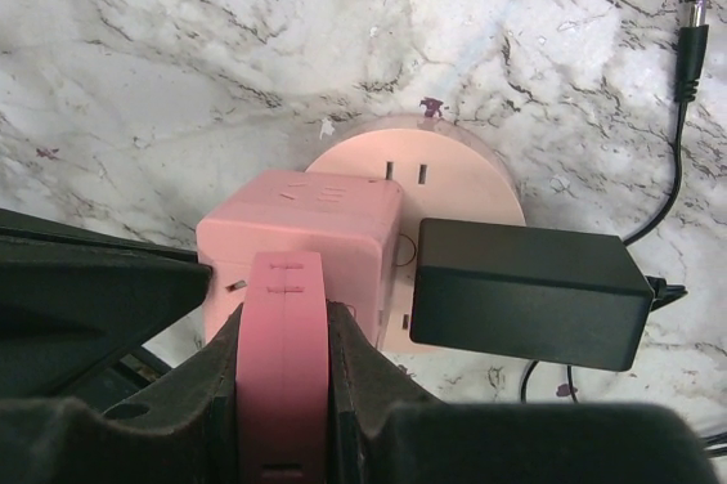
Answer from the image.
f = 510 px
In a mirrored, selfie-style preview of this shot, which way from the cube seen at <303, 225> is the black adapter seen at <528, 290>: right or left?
left
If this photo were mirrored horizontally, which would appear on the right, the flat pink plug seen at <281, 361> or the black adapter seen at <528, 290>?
the flat pink plug
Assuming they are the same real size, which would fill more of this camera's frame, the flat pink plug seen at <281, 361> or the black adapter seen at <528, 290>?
the flat pink plug
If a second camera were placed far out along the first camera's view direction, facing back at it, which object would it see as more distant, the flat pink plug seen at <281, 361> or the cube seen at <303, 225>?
the flat pink plug
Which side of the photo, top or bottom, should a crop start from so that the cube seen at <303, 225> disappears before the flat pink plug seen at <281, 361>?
top
